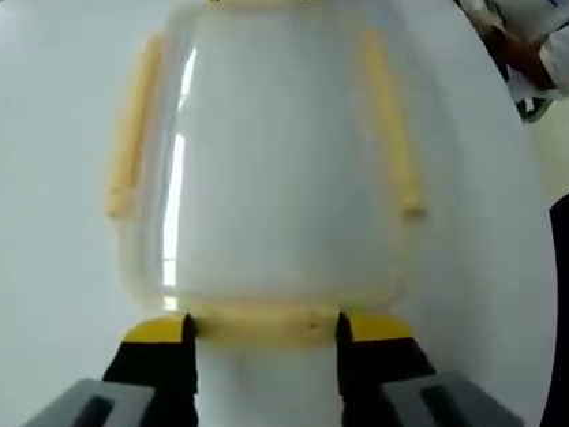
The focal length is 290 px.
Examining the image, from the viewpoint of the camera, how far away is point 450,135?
5.97 inches

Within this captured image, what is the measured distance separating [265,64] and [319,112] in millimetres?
46

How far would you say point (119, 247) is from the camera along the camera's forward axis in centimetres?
12.6

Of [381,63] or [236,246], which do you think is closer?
[236,246]

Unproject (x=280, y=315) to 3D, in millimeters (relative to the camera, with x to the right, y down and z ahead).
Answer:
(-1, 44, 118)

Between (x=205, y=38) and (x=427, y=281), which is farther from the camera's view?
(x=205, y=38)

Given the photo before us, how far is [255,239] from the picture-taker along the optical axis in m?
0.131

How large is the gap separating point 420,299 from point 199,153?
0.440 feet

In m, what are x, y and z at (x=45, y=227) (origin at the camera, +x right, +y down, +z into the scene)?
(-0.138, 0.012, 0.125)

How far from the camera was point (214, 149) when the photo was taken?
0.141m

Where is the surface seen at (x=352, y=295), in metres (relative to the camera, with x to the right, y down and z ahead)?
(0.032, 0.038, 0.127)

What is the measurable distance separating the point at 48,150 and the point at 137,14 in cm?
13.0

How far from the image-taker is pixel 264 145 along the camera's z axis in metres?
0.143

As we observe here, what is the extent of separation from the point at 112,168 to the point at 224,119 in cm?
6.8

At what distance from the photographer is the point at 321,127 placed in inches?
5.78

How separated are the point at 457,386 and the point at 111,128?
19.5 centimetres

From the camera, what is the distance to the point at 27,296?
0.374 feet

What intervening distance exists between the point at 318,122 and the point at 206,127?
2.36 inches

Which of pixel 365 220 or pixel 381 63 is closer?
pixel 365 220

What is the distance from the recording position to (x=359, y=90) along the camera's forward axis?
15.5 centimetres

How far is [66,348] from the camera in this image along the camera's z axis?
4.34 inches
